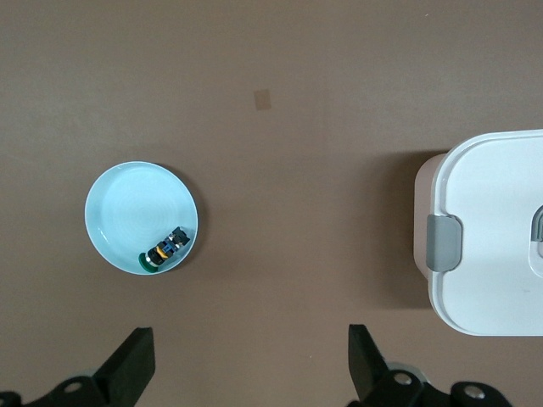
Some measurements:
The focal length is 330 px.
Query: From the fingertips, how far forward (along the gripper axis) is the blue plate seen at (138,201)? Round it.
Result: 38cm
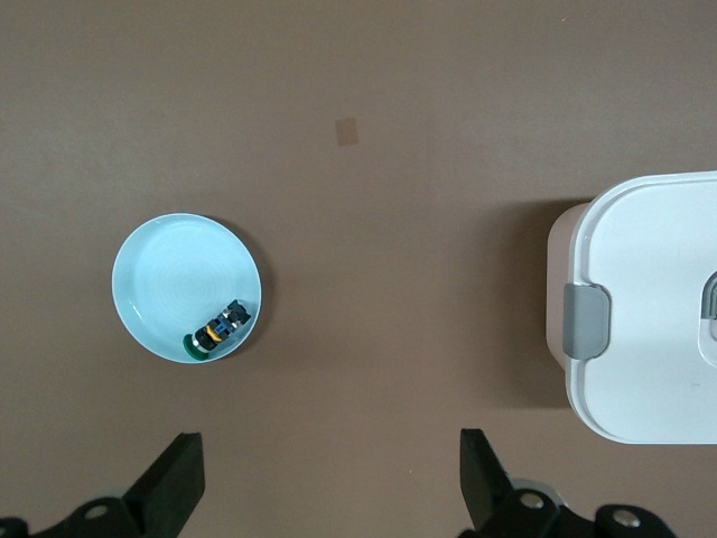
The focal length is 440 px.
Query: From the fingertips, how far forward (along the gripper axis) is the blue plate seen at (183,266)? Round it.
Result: 38cm
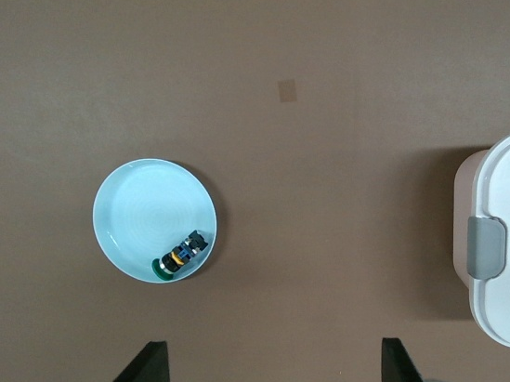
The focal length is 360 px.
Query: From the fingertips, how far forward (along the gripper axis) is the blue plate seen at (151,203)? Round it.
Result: 38cm
